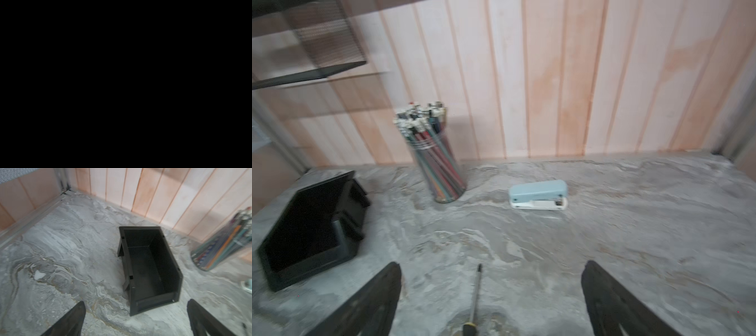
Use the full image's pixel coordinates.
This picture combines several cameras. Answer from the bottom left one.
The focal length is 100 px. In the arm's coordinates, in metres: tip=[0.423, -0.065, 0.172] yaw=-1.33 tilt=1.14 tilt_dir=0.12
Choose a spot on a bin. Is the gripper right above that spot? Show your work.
Bin: pixel (152, 303)
Where the gripper would land: (115, 321)
Offset right in the picture ≈ 0.070 m
Offset up in the picture ≈ 0.027 m
Picture right, in the arm's axes = (cos(yaw), sin(yaw)) = (cos(-1.33), sin(-1.33)) = (0.238, -0.971)
Picture up, in the arm's axes = (-sin(yaw), cos(yaw)) = (0.971, 0.238)
Move = offset right × picture right + offset up × picture up = 0.070 × (0.238, -0.971) + 0.027 × (0.971, 0.238) = (0.043, -0.062) m
Goal = tip + move = (0.423, -0.065) + (0.043, -0.062) = (0.466, -0.127) m
Distance to move = √(0.043² + (-0.062)²) = 0.075 m
Lined up (within 0.02 m)? 0.075 ≥ 0.02, so no
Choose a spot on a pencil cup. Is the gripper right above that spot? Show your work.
Pencil cup: pixel (227, 244)
Where the gripper would land: (115, 321)
Offset right in the picture ≈ 0.259 m
Offset up in the picture ≈ 0.150 m
Picture right, in the arm's axes = (cos(yaw), sin(yaw)) = (cos(-1.33), sin(-1.33)) = (0.238, -0.971)
Picture up, in the arm's axes = (-sin(yaw), cos(yaw)) = (0.971, 0.238)
Move = offset right × picture right + offset up × picture up = 0.259 × (0.238, -0.971) + 0.150 × (0.971, 0.238) = (0.207, -0.216) m
Goal = tip + move = (0.423, -0.065) + (0.207, -0.216) = (0.630, -0.281) m
Distance to move = √(0.207² + (-0.216)²) = 0.299 m
Lined up (within 0.02 m)? 0.299 ≥ 0.02, so no
